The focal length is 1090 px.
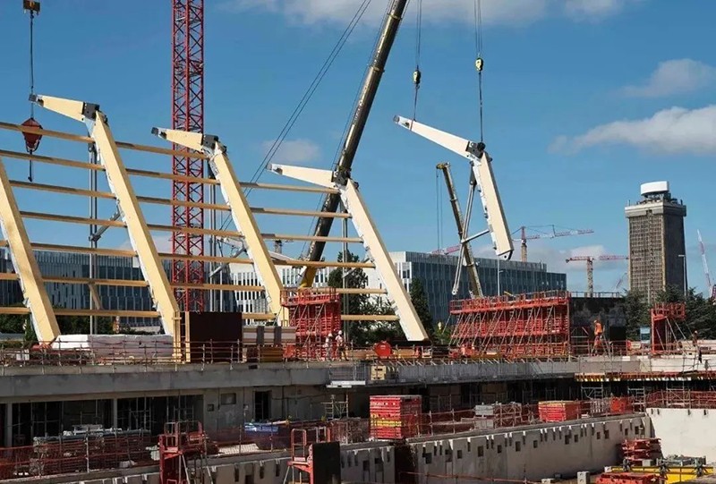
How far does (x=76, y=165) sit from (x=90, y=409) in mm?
29950

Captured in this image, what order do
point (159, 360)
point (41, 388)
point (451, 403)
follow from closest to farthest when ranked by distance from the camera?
point (41, 388) → point (159, 360) → point (451, 403)

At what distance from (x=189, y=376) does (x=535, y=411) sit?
22694 mm

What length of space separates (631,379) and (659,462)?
46.8ft

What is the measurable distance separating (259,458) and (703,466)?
970 inches

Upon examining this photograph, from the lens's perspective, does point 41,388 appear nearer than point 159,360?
Yes

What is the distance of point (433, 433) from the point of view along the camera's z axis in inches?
2050

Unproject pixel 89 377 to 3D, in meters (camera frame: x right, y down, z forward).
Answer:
(-11.25, 5.69, 45.41)

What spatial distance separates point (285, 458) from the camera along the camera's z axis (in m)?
42.4

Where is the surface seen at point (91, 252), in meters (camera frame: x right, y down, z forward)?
(-16.99, 0.69, 69.25)

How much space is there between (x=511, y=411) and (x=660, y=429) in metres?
11.8

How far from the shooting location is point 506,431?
2140 inches

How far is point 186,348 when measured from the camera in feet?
176

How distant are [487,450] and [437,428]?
2.62 metres

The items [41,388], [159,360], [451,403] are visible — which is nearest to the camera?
[41,388]

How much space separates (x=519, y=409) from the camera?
59.5 metres

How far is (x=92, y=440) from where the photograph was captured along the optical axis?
40.5 m

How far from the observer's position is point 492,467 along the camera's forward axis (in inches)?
2074

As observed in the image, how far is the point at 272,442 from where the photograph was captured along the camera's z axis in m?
44.1

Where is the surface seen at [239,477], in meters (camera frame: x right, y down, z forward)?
(-4.45, 8.83, 40.72)

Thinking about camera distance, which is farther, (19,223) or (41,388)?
(19,223)

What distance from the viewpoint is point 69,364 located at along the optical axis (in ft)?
154

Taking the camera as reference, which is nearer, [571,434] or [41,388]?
[41,388]
